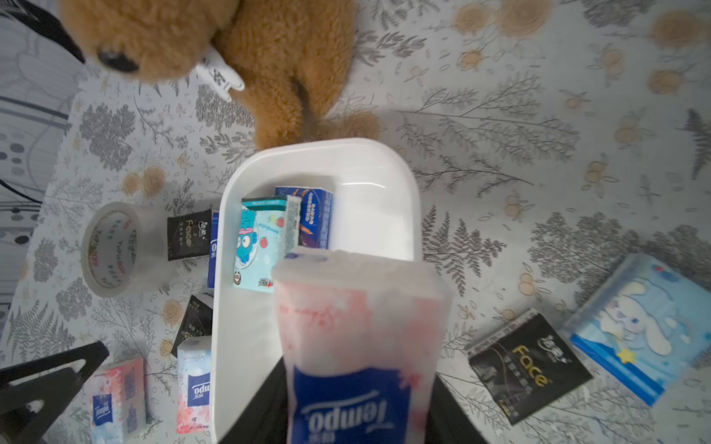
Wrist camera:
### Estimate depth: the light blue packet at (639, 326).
It's roughly 15.8 centimeters from the lens.

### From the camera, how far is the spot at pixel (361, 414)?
Roughly 6.5 centimeters from the viewpoint.

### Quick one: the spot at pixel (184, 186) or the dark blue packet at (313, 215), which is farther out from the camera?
The more distant is the spot at pixel (184, 186).

